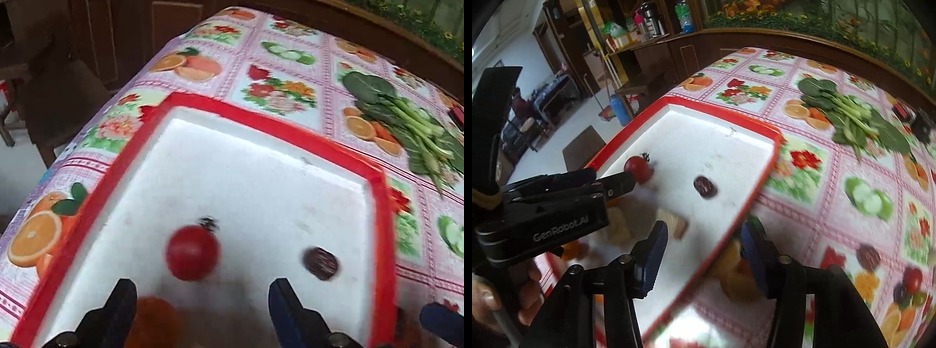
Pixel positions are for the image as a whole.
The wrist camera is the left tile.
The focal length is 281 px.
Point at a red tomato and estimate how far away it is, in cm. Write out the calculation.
Pixel: (192, 252)
Edges: (188, 225), (196, 280)
Size in the image = √((196 − 188)² + (280 − 225)²) = 56 px
Physical size ≈ 3.2 cm
Distance from the camera = focal length × physical size / size in the image = 281 × 3.2 / 56 = 16.1 cm
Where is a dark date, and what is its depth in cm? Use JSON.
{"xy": [320, 263], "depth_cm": 16.9}
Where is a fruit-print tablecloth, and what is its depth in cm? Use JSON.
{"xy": [278, 89], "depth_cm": 30.1}
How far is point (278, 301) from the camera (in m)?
0.104
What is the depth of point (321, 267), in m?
0.169
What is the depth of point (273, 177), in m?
0.221
